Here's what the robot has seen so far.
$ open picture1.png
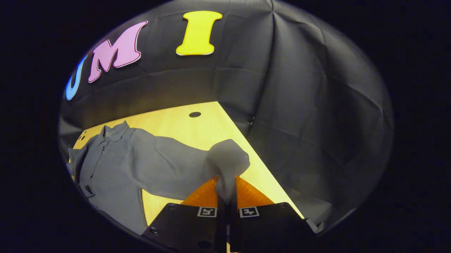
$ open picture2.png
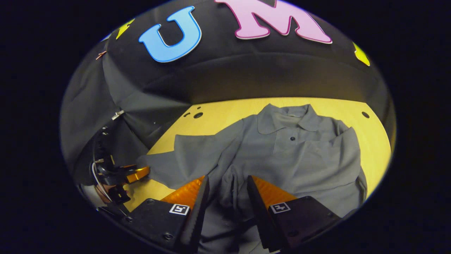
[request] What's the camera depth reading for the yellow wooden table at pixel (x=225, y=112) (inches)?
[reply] ~19.4 inches
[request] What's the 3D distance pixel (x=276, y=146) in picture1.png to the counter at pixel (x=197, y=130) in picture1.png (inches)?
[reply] ~14.9 inches
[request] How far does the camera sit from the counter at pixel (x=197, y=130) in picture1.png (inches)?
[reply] ~15.1 inches
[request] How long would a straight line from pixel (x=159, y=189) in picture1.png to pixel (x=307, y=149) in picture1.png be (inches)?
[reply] ~21.3 inches
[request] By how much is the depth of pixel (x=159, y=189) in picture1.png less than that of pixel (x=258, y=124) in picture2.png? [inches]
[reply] 7.3 inches
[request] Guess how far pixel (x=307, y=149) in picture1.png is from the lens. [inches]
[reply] ~15.5 inches
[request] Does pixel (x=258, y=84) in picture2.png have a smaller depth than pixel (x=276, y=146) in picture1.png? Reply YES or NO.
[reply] YES
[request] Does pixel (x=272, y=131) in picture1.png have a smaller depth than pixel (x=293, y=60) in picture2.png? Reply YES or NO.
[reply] NO
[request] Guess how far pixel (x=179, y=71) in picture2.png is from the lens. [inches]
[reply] ~16.2 inches
